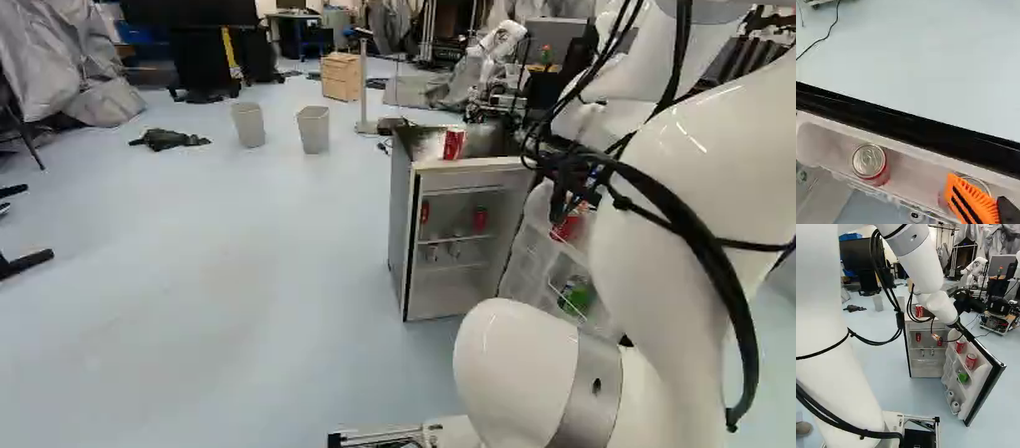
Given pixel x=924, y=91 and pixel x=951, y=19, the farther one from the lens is pixel x=951, y=19.
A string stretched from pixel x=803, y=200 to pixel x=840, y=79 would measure 0.79 m.
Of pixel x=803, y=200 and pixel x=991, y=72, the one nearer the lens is pixel x=803, y=200.
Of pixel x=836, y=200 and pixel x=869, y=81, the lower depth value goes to pixel x=836, y=200.
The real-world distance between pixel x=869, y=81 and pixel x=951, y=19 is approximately 0.68 m.
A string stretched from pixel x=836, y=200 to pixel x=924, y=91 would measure 0.76 m.
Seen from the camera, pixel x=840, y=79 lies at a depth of 1.26 m.
